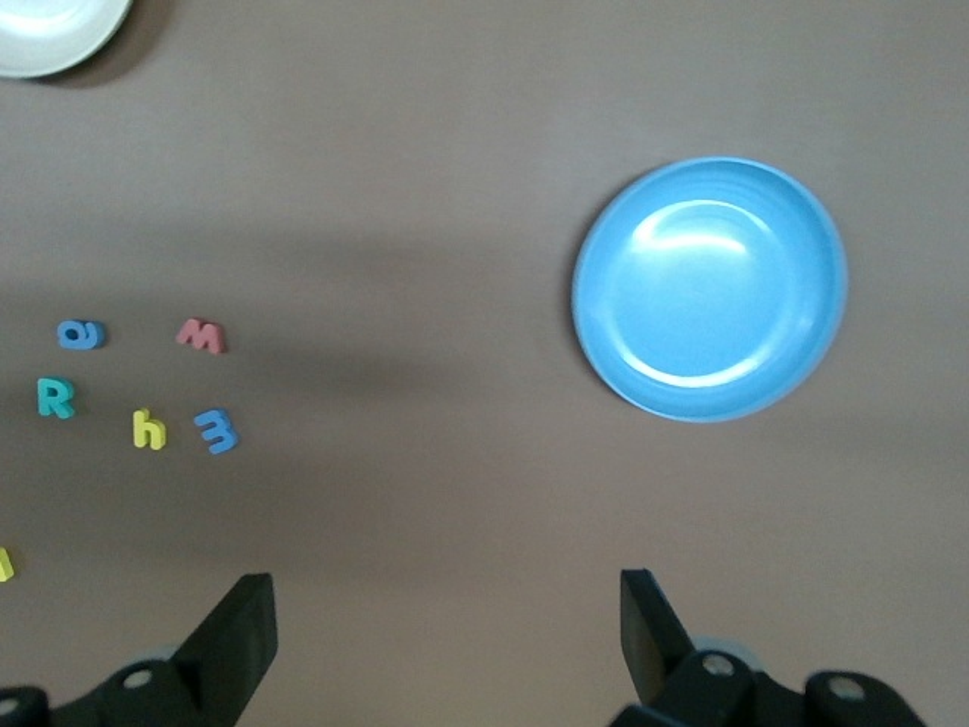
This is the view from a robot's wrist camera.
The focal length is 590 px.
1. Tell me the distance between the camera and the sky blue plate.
17.7 inches
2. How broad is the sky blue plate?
7.8 inches
